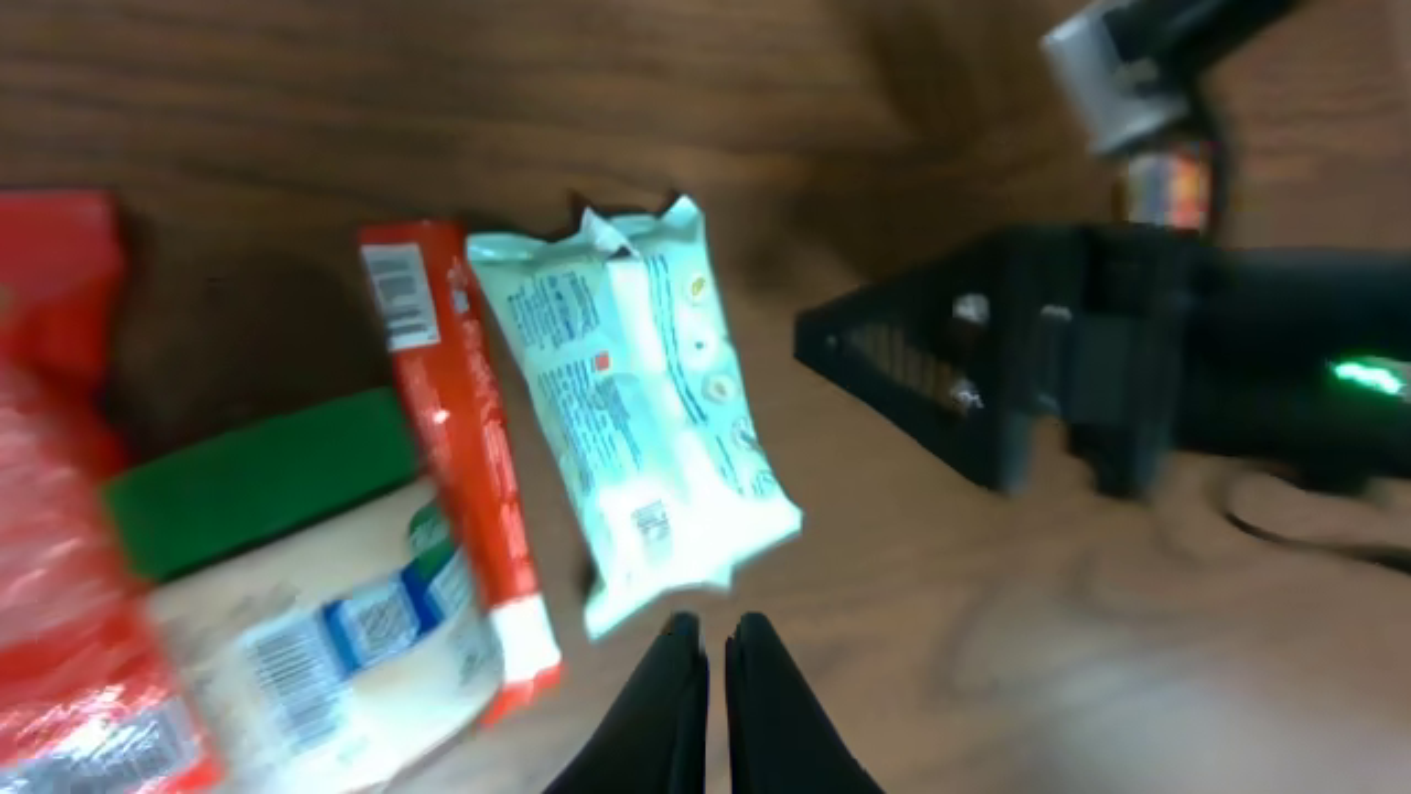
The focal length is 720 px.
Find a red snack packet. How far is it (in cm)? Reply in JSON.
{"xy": [413, 252], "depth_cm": 21.5}
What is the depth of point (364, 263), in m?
0.210
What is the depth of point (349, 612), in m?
0.150
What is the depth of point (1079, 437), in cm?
16.7
